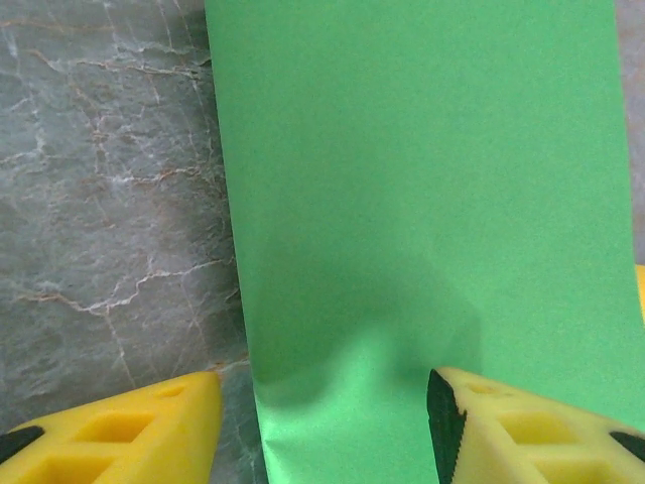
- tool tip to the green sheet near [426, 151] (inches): 2.6
